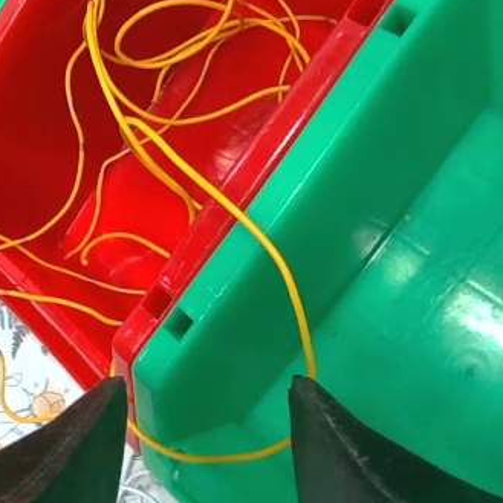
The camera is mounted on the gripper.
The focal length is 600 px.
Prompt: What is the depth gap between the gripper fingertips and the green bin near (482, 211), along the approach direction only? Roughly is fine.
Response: 71 millimetres

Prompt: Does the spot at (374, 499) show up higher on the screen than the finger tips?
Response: no

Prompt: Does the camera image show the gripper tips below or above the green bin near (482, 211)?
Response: below

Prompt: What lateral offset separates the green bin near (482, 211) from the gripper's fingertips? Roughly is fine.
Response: right by 89 millimetres

